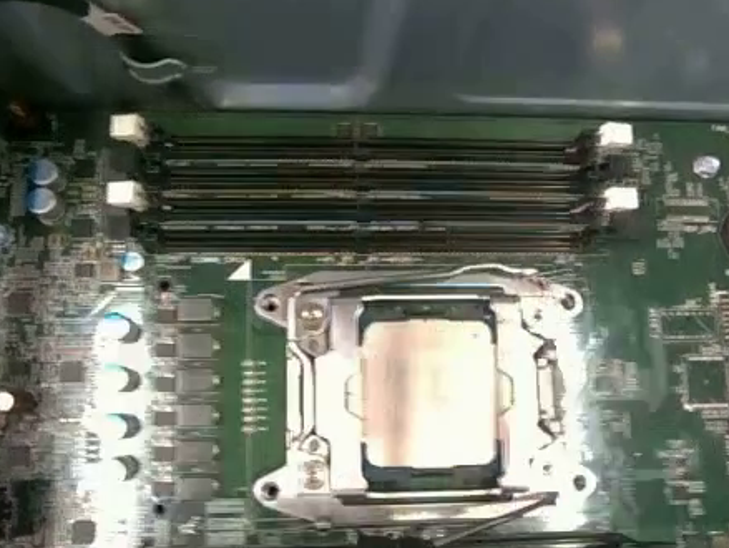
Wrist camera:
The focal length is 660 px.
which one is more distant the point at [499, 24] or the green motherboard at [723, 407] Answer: The green motherboard at [723, 407].
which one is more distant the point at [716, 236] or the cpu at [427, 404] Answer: The point at [716, 236].
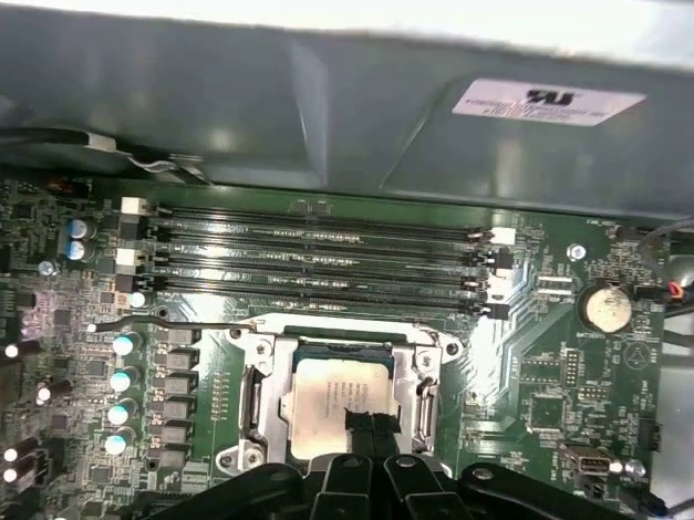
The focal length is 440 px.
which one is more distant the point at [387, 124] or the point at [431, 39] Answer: The point at [387, 124].
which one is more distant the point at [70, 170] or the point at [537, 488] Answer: The point at [70, 170].
